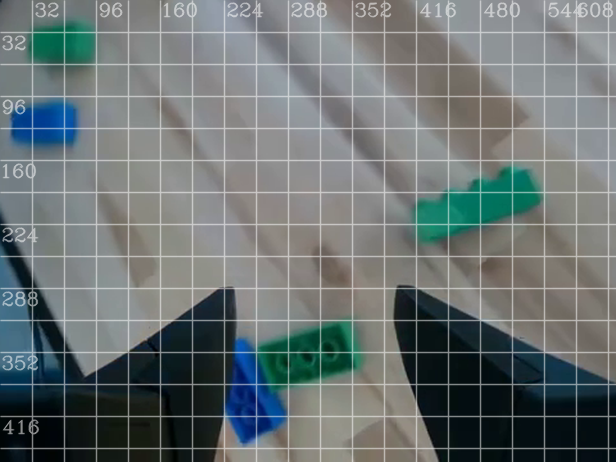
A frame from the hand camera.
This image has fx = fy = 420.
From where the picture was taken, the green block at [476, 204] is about 233 millimeters away.
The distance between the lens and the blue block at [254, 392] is 287 millimeters.
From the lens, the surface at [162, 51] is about 347 millimeters away.
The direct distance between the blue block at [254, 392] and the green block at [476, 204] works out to 188 millimeters.
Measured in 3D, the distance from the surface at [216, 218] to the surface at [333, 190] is 96 millimeters.
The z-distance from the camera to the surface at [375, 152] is 282 millimeters.
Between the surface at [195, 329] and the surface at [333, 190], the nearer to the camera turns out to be the surface at [195, 329].
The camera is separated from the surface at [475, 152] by 261 millimeters.
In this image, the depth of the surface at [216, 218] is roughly 323 millimeters.
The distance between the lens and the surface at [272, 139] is 308 millimeters.
